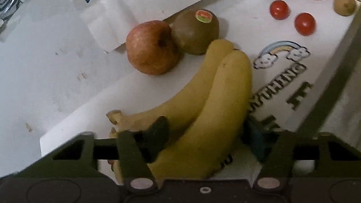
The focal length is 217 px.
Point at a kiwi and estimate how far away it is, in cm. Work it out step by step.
Position in the image: (194, 38)
Endpoints: (174, 41), (218, 19)
Size in the image = √((218 − 174)² + (41 − 19)²) = 49 px
True size ≈ 5.8 cm
Distance from the camera = focal length × true size ÷ size in the image = 217 × 5.8 ÷ 49 = 25.7 cm
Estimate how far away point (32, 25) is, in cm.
21.6
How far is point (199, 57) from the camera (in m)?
0.264
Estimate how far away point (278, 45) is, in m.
0.225
